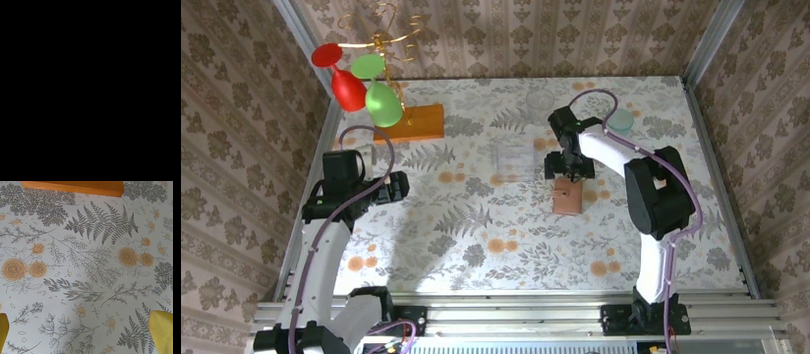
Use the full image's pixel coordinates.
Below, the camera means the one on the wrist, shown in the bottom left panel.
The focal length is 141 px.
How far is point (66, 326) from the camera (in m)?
0.23
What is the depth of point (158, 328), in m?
0.08
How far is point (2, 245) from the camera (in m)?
0.25
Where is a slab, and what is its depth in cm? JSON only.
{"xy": [72, 186], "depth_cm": 28.4}
